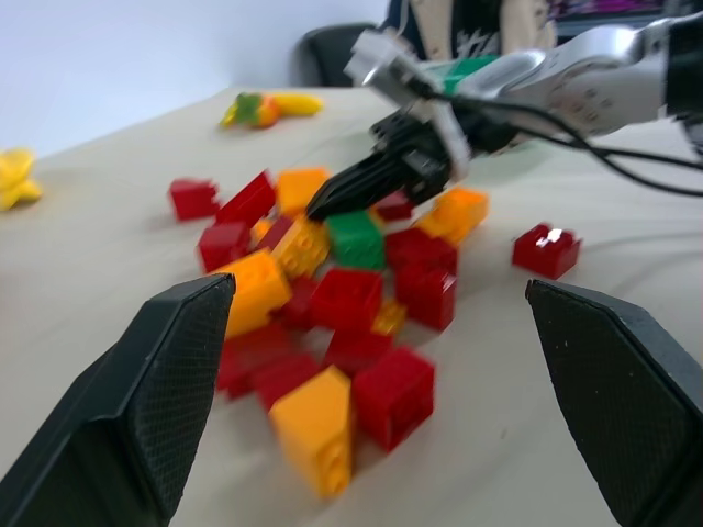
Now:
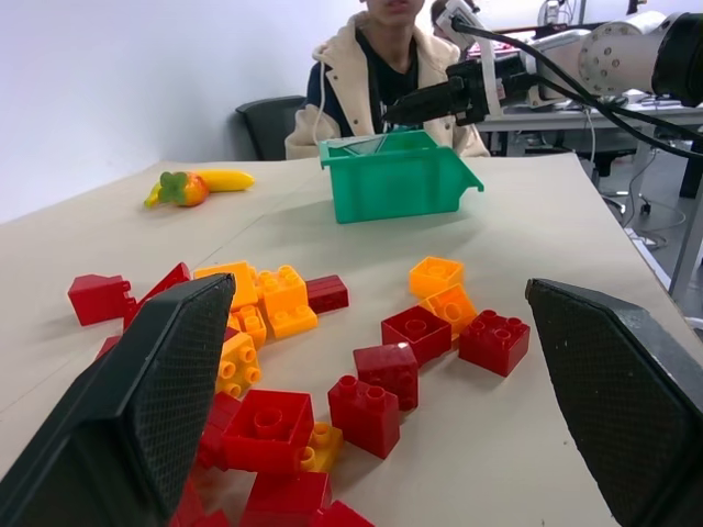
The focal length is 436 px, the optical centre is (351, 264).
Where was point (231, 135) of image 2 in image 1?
[297, 62]
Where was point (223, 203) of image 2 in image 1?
[294, 125]
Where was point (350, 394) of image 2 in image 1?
[415, 276]
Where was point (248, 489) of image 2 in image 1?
[328, 342]
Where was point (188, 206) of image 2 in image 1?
[261, 127]
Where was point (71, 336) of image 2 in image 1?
[172, 230]
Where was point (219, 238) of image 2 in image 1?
[291, 157]
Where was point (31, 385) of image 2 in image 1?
[144, 265]
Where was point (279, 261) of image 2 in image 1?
hidden
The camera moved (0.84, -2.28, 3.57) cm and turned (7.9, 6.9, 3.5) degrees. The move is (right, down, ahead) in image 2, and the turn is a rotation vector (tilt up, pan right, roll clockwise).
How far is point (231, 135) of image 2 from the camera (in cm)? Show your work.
In image 1: (297, 62)
Lens distortion: small
Corrected for the turn = (297, 62) rotated by (-7.9, -6.9, -3.5) degrees = (237, 132)
Shift in x = 237 - 231 = 6 px, too small to triangulate
Depth by eye ~ 102.0 cm
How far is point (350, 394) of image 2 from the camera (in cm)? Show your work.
In image 1: (415, 276)
Lens distortion: small
Corrected for the turn = (415, 276) rotated by (-7.9, -6.9, -3.5) degrees = (365, 334)
Shift in y = 334 - 394 = -60 px
Pixels from centre = 334 - 264 = 70 px
Depth = (focal length * move down - pixels from centre * move ahead) / shift = (436 * (-2.28) - 70 * 3.57) / (-60) = (-994.08 - 249.9) / (-60) = -1243.98 / (-60) = 20.7 cm
